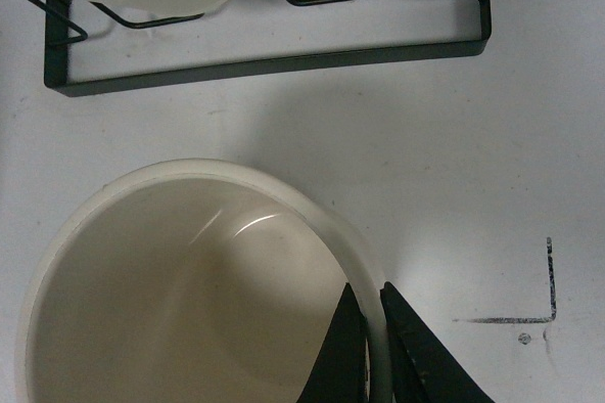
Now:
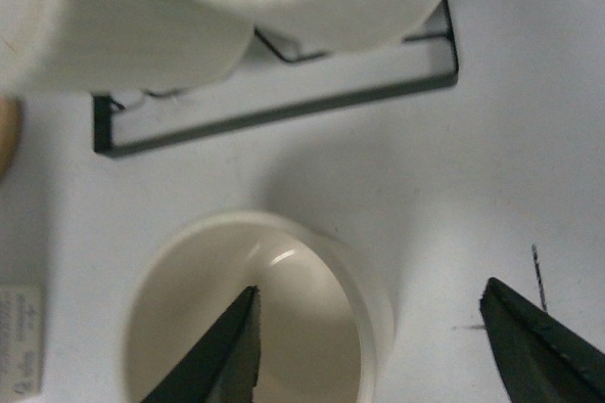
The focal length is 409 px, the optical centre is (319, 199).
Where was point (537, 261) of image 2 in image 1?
[550, 255]
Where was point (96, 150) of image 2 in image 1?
[48, 84]
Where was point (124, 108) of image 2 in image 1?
[86, 36]
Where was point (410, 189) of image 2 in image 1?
[420, 165]
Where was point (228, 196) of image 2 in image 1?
[208, 154]
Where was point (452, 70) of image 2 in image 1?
[479, 35]
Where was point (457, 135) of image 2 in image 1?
[477, 110]
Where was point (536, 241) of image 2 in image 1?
[551, 234]
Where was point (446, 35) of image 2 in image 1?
out of view
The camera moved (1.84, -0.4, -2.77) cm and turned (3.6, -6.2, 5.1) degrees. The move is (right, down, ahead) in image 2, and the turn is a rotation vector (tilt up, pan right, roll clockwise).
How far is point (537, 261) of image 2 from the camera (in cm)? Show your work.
Same point in image 1: (550, 255)
Lens distortion: small
Without the rotation = (550, 255) rotated by (-3.6, 6.2, -5.1) degrees = (621, 262)
Disparity in x = 621 − 537 = 84 px
Pixels from centre = 621 − 319 = 302 px
Depth = (focal length × move right − pixels from centre × move ahead) / disparity = (409 × 1.84 − 302 × (-2.77)) / 84 = (752.56 − (-836.54)) / 84 = 1589.1 / 84 = 18.9 cm
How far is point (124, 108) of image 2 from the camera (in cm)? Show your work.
Same point in image 1: (86, 36)
Lens distortion: small
Without the rotation = (86, 36) rotated by (-3.6, 6.2, -5.1) degrees = (134, 91)
Disparity in y = 91 − 108 = -17 px
Pixels from centre = 91 − 199 = -108 px
Depth = (focal length × move down − pixels from centre × move ahead) / disparity = (409 × (-0.4) − (-108) × (-2.77)) / (-17) = (-163.6 − 299.16) / (-17) = -462.76 / (-17) = 27.2 cm
